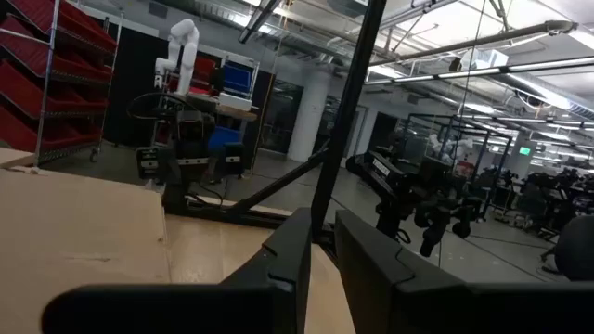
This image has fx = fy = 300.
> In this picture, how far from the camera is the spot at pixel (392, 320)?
About 6.1cm
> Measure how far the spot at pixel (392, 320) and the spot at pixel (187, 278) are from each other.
About 47.8cm
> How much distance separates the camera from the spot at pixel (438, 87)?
About 549.7cm
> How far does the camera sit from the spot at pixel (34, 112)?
About 245.8cm
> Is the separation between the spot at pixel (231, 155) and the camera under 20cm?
No
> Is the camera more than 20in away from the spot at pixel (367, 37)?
Yes
